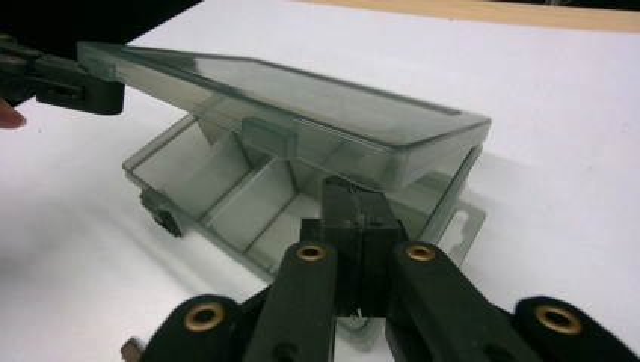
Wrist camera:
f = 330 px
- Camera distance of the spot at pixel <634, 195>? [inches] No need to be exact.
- The spot at pixel <634, 195> lies at roughly 7in from the camera.
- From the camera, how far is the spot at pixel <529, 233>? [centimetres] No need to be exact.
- The camera sees the spot at pixel <529, 233> at a depth of 19cm.
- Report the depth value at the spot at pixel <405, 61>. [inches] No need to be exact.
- The spot at pixel <405, 61> appears at a camera distance of 13in.
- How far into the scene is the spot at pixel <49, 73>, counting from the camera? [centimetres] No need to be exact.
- From the lens, the spot at pixel <49, 73> is about 17cm away.
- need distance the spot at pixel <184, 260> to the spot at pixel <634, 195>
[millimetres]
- The straight-line distance between the spot at pixel <184, 260> and the spot at pixel <634, 195> is 275mm.
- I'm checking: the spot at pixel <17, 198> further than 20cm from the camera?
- yes
